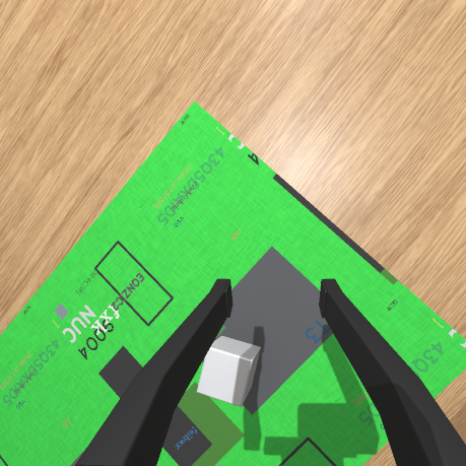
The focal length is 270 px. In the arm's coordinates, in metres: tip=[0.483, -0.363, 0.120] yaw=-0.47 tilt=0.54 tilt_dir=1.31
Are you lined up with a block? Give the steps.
Block: at (228, 371)
Where the gripper would land: (287, 284)
Offset right in the image ≈ -0.052 m
Offset up in the image ≈ -0.080 m
Image right, in the arm's axes = (cos(yaw), sin(yaw)) = (cos(-0.47), sin(-0.47)) = (0.892, -0.453)
Image up, in the arm's axes = (-sin(yaw), cos(yaw)) = (0.453, 0.892)
Move = offset right × image right + offset up × image up = -0.052 × (0.892, -0.453) + (-0.080) × (0.453, 0.892) = (-0.083, -0.048) m
Goal = tip + move = (0.483, -0.363) + (-0.083, -0.048) = (0.400, -0.411) m
Length of the move = √((-0.083)² + (-0.048)²) = 0.096 m
Lined up (within 0.02 m)? 0.096 ≥ 0.02, so no
